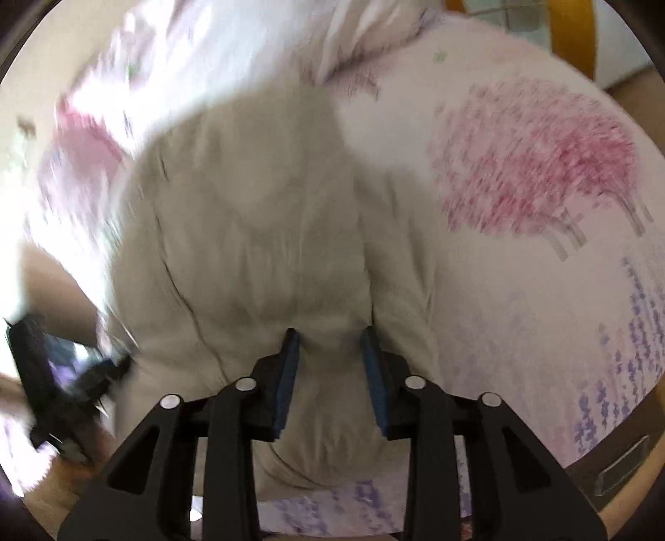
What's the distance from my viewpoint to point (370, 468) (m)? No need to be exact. The camera is 0.10 m from point (370, 468).
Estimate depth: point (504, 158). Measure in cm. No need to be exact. I'd estimate 14 cm.
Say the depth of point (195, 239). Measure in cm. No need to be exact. Looks like 12 cm.
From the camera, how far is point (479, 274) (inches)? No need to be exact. That's 5 in.
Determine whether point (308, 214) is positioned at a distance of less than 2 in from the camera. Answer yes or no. no
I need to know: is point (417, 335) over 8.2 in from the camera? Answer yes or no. no
